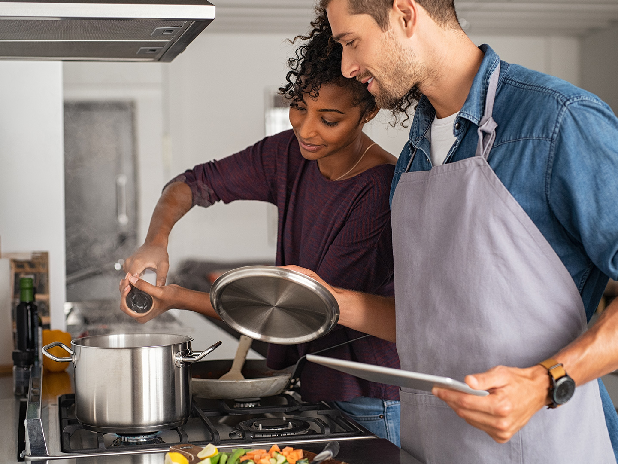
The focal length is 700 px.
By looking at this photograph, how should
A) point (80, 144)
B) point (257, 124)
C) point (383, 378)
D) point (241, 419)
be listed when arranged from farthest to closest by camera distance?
1. point (257, 124)
2. point (80, 144)
3. point (241, 419)
4. point (383, 378)

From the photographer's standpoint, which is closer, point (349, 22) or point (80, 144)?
point (349, 22)

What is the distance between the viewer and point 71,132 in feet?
13.0

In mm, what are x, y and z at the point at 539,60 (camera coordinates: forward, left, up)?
(4891, -1583, 1178)

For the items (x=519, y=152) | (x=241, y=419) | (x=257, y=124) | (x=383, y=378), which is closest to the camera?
(x=383, y=378)

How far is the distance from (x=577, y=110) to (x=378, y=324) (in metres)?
0.59

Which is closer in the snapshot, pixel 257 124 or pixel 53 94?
pixel 53 94

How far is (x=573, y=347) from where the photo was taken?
933 mm

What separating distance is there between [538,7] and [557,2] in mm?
162

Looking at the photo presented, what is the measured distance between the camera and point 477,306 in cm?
110

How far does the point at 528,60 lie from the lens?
492 centimetres

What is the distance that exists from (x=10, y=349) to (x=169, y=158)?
2682 millimetres

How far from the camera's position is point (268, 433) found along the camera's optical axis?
1.23 meters

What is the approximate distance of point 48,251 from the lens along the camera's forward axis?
209cm

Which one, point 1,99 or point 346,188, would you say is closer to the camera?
point 346,188

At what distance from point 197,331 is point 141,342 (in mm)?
1264

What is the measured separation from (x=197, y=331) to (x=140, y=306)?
1.10 m

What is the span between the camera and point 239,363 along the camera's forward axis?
161 centimetres

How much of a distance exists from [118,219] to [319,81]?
3016mm

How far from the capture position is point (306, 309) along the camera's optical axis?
50.1 inches

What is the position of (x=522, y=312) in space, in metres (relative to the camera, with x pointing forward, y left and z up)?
(1.06, -0.32, -0.12)

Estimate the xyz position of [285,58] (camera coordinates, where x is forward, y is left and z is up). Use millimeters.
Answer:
(4525, 151, 1117)

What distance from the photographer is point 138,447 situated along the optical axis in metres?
1.13
